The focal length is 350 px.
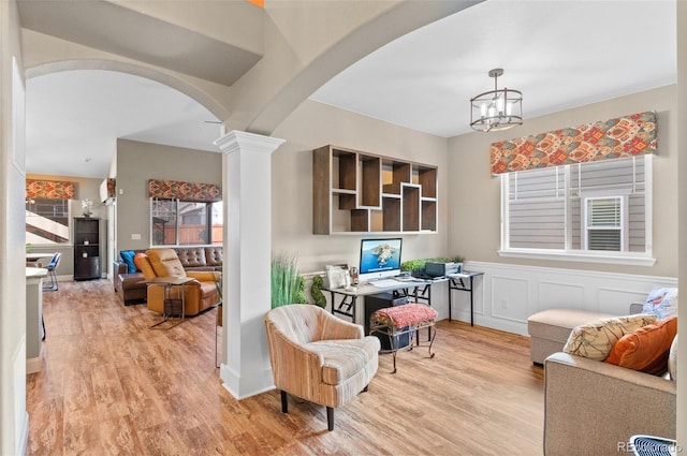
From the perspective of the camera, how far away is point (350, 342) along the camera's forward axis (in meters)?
2.71

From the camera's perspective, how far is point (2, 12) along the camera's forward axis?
144 cm

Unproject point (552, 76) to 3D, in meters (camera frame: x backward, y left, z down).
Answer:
(-3.18, -1.88, -1.36)

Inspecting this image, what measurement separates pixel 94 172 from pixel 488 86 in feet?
32.0

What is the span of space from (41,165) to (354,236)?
844cm

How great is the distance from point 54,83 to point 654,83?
6.05 meters

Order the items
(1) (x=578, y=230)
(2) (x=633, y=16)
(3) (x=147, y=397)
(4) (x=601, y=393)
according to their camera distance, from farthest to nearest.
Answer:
(1) (x=578, y=230), (3) (x=147, y=397), (2) (x=633, y=16), (4) (x=601, y=393)

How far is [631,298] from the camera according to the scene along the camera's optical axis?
356 centimetres

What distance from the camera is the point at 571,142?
389 cm

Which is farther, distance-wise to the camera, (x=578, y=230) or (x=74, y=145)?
(x=74, y=145)

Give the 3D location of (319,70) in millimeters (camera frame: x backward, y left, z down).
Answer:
(-2047, 140, -913)

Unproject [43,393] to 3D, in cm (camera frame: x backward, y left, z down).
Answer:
(-278, 236, 130)

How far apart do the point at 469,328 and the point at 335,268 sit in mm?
2184

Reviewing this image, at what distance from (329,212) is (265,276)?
100cm

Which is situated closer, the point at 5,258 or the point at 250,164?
the point at 5,258

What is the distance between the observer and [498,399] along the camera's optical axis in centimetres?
273

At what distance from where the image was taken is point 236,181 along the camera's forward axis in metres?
2.79

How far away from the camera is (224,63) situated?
2457mm

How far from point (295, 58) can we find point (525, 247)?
3734mm

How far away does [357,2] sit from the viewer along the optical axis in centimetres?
165

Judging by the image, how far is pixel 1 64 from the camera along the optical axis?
142cm

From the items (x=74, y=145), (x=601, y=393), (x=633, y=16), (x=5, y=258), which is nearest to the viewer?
(x=5, y=258)

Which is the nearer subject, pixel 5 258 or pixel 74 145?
pixel 5 258
